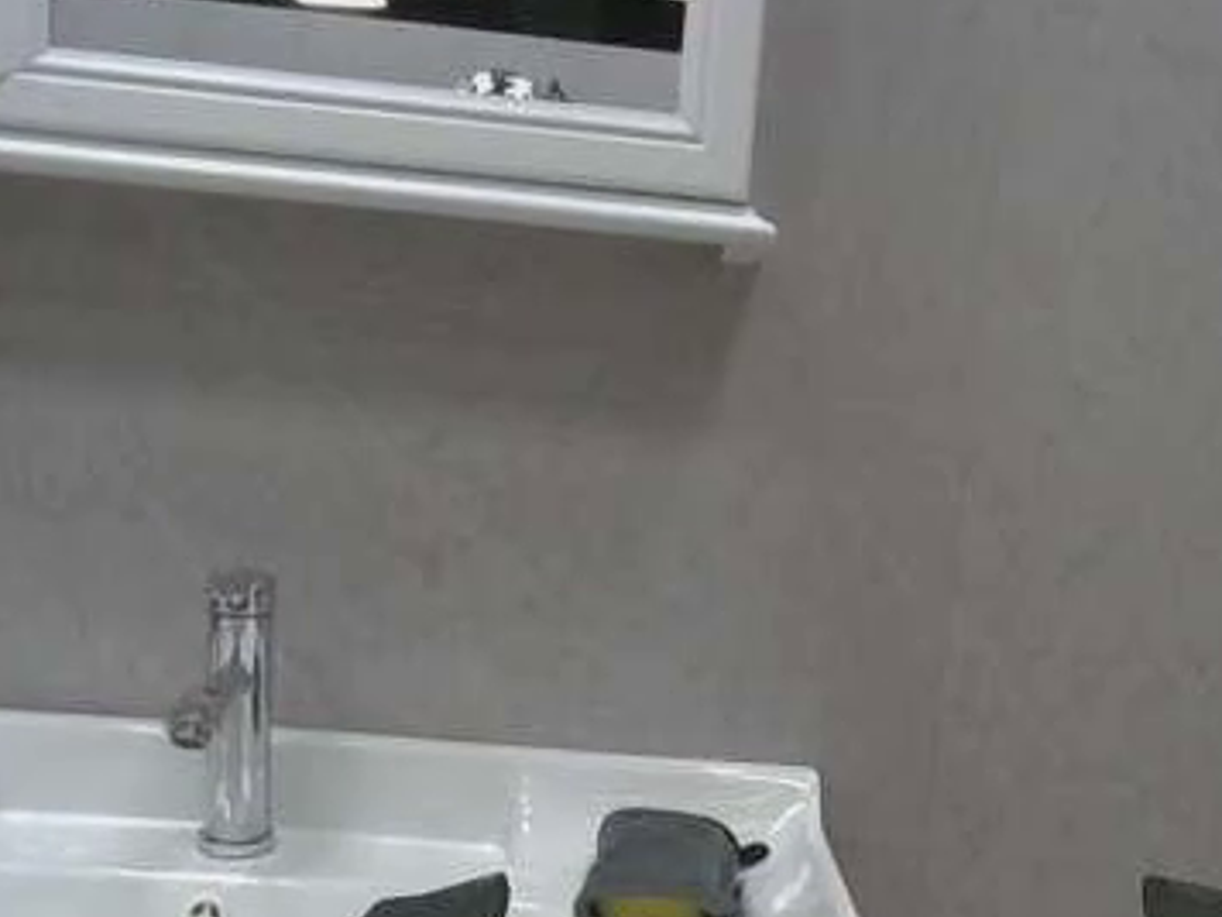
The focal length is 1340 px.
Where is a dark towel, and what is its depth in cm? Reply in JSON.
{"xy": [660, 880], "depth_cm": 81.2}
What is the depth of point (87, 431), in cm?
94.4
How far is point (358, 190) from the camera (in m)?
0.83
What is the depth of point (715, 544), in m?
0.99
